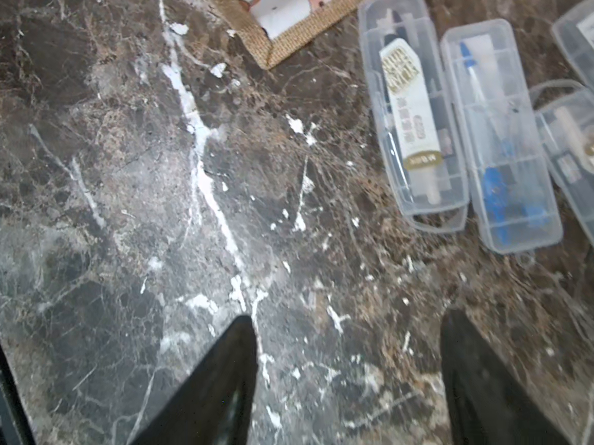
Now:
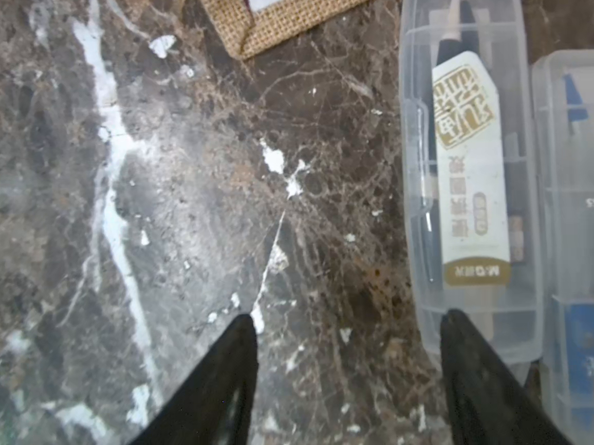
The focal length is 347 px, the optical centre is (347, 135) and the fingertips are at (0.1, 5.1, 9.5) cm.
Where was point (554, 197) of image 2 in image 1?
[461, 111]
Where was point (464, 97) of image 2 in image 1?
[400, 64]
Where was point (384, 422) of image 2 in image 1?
[387, 270]
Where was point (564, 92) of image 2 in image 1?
[460, 51]
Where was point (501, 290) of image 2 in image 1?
[439, 168]
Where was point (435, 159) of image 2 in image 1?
[389, 102]
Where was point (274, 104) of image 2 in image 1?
[291, 92]
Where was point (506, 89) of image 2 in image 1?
[426, 56]
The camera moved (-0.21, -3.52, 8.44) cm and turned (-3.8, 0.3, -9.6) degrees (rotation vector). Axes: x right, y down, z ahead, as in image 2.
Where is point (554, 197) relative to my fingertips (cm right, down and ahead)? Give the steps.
Same point in image 1: (461, 111)
Lens distortion: small
Corrected for the turn = (461, 111) rotated by (3.8, -0.3, 9.6) degrees = (464, 107)
Disparity in x = 464 − 554 = -90 px
Pixels from centre = 464 − 347 = 117 px
Depth = (focal length × move right − pixels from centre × move ahead) ÷ disparity = (347 × (-0.21) − 117 × 8.44) ÷ (-90) = (-72.87 − 987.48) ÷ (-90) = -1060.35 ÷ (-90) = 11.8 cm
Right of the camera = (x − centre x) × depth ÷ focal length = (554 − 347) × 11.8 ÷ 347 = 7.0 cm
Down from the camera = (y − centre y) × depth ÷ focal length = (197 − 135) × 11.8 ÷ 347 = 2.1 cm
From the fingertips = (right, down, depth) − fingertips = (7.0, 2.1, 11.8) − (0.1, 5.1, 9.5) = (6.9, -3.0, 2.3) cm
Between the fingers? no
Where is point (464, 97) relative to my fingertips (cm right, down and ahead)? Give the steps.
Same point in image 1: (400, 64)
Lens distortion: small
Corrected for the turn = (400, 64) rotated by (3.8, -0.3, 9.6) degrees = (412, 50)
Disparity in x = 412 − 464 = -52 px
Pixels from centre = 412 − 347 = 65 px
Depth = (focal length × move right − pixels from centre × move ahead) ÷ disparity = (347 × (-0.21) − 65 × 8.44) ÷ (-52) = (-72.87 − 548.6) ÷ (-52) = -621.47 ÷ (-52) = 12.0 cm
Right of the camera = (x − centre x) × depth ÷ focal length = (464 − 347) × 12.0 ÷ 347 = 4.0 cm
Down from the camera = (y − centre y) × depth ÷ focal length = (97 − 135) × 12.0 ÷ 347 = -1.3 cm
From the fingertips = (right, down, depth) − fingertips = (4.0, -1.3, 12.0) − (0.1, 5.1, 9.5) = (3.9, -6.4, 2.5) cm
Between the fingers? no
